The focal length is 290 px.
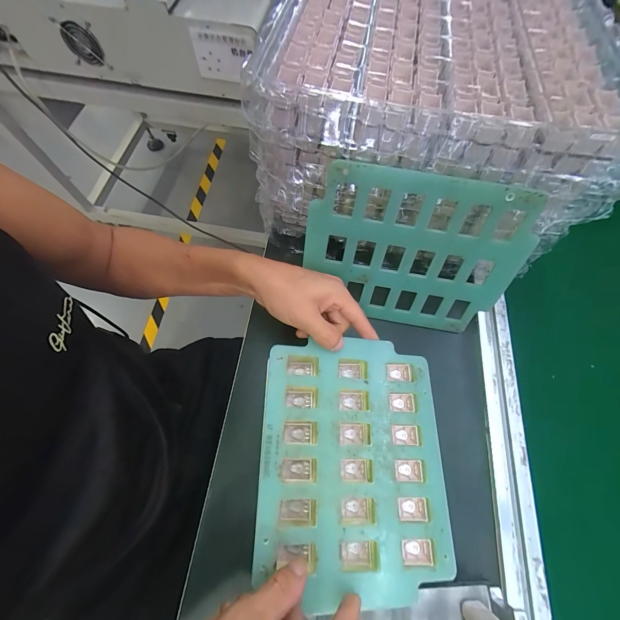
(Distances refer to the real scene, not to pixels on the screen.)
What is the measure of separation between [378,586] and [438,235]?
31.7 centimetres

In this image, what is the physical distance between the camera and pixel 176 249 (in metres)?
0.331

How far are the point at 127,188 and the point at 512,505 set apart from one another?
1052 mm

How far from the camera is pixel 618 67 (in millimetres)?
276

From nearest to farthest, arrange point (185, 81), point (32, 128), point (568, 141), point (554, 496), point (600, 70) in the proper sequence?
1. point (568, 141)
2. point (600, 70)
3. point (185, 81)
4. point (32, 128)
5. point (554, 496)

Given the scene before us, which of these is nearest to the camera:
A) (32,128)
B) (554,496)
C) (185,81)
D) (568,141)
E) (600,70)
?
(568,141)

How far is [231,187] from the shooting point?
1544 mm

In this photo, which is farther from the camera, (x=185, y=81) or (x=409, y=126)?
(x=185, y=81)

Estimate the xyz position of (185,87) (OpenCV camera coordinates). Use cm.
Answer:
(-27.4, -48.7, 62.7)

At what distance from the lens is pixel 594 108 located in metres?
0.247

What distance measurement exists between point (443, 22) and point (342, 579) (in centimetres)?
54.8

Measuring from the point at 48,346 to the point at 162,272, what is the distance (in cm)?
12.5

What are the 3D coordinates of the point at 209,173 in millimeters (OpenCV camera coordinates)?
(-520, -710, 1486)

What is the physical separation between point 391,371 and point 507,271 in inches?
6.46

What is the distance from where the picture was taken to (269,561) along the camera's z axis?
0.750ft

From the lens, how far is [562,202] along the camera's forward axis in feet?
0.887

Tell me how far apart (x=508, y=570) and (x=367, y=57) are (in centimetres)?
51.6

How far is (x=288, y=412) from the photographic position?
27.9 centimetres

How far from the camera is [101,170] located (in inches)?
30.60

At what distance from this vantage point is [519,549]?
0.282 metres

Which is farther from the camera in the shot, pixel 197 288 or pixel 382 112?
pixel 197 288

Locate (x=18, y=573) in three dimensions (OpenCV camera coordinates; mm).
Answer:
(-214, 194, 210)

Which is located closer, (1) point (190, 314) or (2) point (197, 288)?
(2) point (197, 288)
